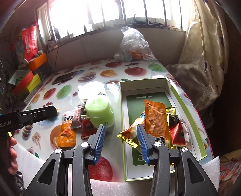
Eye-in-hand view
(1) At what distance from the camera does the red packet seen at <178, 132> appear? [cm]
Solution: 12.8 centimeters, roughly.
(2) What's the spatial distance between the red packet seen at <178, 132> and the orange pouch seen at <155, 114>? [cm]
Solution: Somewhere around 5.9 centimeters.
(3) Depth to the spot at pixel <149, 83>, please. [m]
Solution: 0.270 meters.
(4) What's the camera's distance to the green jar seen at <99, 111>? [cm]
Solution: That's 16.5 centimeters.
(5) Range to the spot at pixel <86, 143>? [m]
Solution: Depth: 0.078 meters.
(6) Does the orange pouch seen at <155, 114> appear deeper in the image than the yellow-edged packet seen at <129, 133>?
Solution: yes
